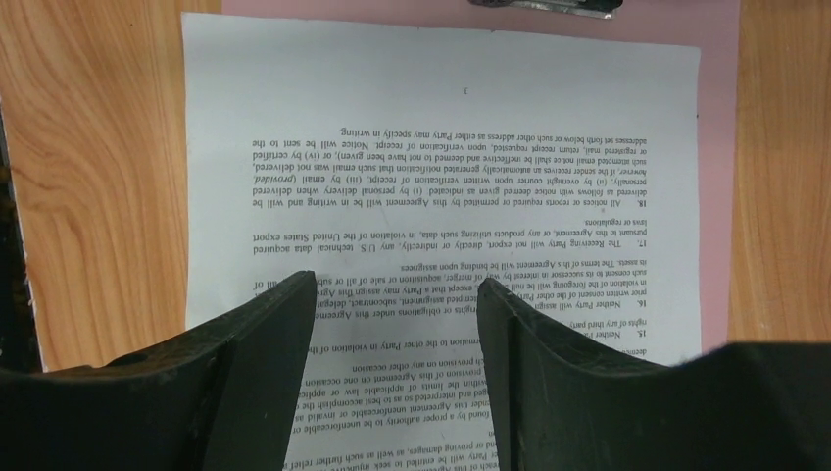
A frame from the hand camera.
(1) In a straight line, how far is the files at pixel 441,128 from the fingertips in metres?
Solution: 0.065
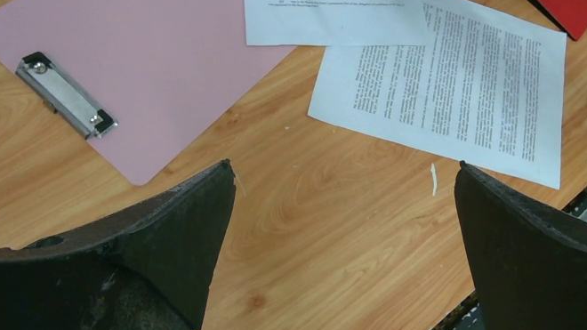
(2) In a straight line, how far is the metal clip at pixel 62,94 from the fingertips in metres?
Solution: 0.326
